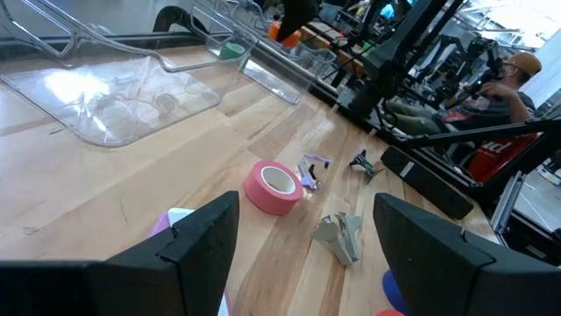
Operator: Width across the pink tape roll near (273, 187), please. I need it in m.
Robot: Roughly 0.061 m.
